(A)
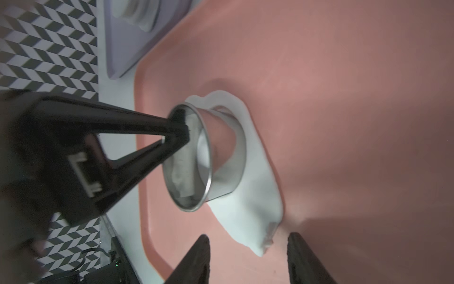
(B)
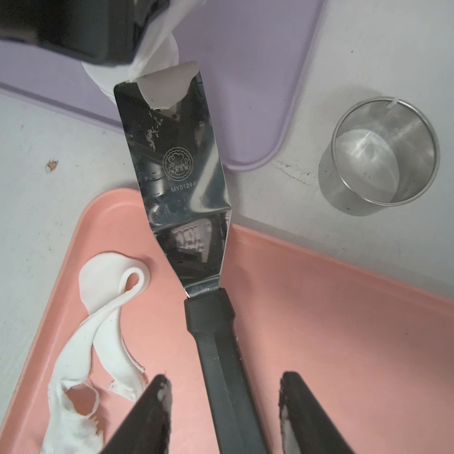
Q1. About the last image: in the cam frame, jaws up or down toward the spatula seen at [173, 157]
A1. Up.

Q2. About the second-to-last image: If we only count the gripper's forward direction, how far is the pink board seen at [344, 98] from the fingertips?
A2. Roughly 0.7 inches.

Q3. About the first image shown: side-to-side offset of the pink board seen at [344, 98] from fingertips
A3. 1.9 inches to the right.

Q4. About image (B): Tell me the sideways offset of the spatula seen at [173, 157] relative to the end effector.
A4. 1.0 inches to the left.

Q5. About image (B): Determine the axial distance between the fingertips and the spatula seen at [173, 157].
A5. Roughly 4.1 inches.

